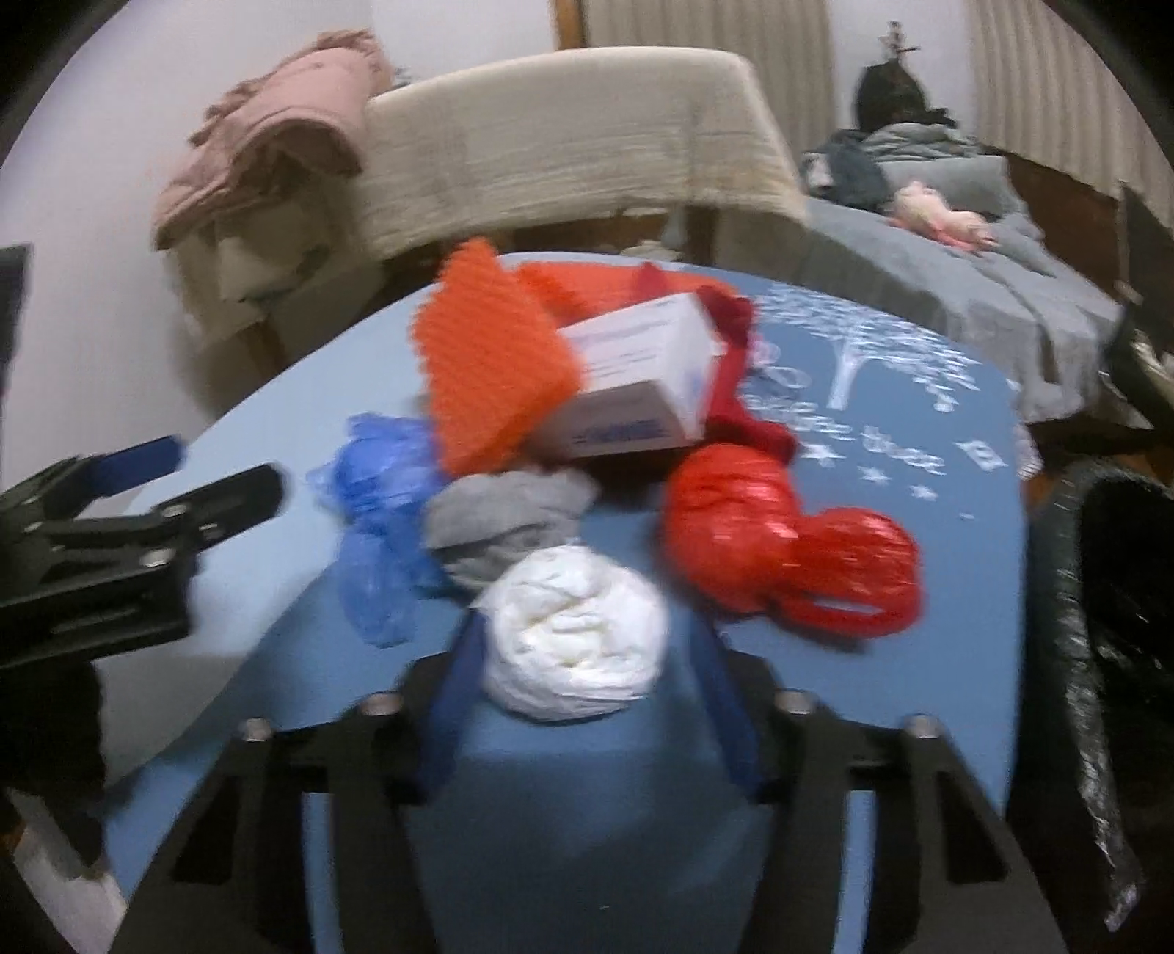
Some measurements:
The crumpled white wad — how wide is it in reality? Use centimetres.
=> About 5 cm, judging by the image.
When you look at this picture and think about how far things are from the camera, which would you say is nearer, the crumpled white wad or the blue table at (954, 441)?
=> Pretty sure it's the crumpled white wad.
